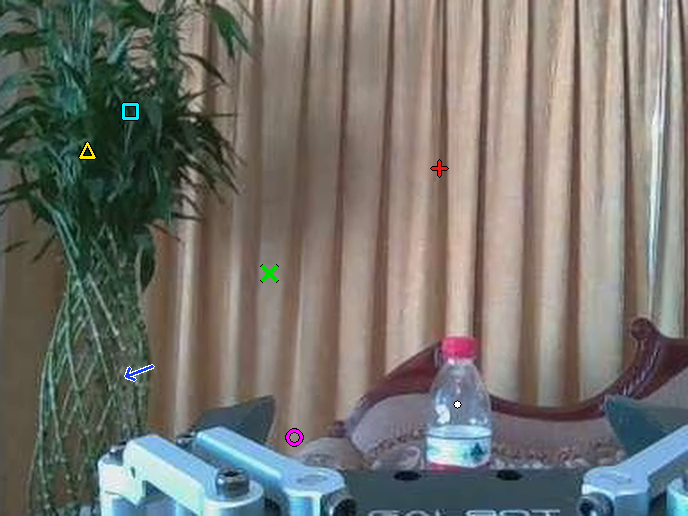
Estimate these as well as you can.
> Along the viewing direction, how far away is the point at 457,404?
0.7 m
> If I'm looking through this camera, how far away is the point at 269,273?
2.7 m
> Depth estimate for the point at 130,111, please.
2.0 m
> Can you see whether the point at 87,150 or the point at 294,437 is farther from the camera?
The point at 294,437
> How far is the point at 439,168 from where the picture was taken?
2.6 m
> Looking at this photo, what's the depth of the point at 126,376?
2.1 m
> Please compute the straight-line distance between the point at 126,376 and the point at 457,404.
1.7 m
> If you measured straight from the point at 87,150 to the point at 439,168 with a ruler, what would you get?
1.2 m
